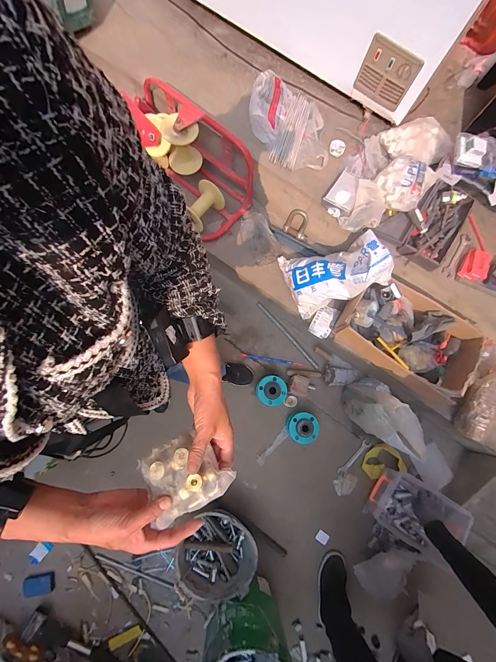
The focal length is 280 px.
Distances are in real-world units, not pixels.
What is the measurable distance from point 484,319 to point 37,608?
2.059 metres

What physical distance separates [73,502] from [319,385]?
1.103 m

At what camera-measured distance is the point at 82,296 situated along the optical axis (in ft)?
0.606

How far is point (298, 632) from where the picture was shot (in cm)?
121.0

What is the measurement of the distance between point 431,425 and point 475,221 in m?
0.967

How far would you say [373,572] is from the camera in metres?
1.144

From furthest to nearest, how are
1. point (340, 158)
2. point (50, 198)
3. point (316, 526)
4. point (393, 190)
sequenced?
point (316, 526), point (340, 158), point (393, 190), point (50, 198)

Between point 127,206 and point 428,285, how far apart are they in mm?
1225

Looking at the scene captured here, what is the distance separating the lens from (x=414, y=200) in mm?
993

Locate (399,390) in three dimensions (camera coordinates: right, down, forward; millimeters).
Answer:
(671, 266, 1253)

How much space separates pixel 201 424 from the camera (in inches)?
14.84

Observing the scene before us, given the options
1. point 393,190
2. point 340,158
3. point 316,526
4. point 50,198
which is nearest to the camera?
point 50,198

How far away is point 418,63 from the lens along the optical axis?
94.0 cm

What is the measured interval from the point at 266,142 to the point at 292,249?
43.2 cm

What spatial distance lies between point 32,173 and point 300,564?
1580 millimetres

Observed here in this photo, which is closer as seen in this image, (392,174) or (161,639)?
(392,174)

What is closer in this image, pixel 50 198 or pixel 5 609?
pixel 50 198

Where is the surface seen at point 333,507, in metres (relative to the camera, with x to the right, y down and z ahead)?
(0.380, 0.790, 1.261)

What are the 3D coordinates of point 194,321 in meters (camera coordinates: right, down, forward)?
(-0.073, -0.013, 0.383)

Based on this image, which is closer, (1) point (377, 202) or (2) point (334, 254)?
(1) point (377, 202)

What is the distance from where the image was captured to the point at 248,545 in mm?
1111

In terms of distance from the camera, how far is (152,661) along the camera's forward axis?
1132mm

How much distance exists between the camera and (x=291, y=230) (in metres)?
1.285
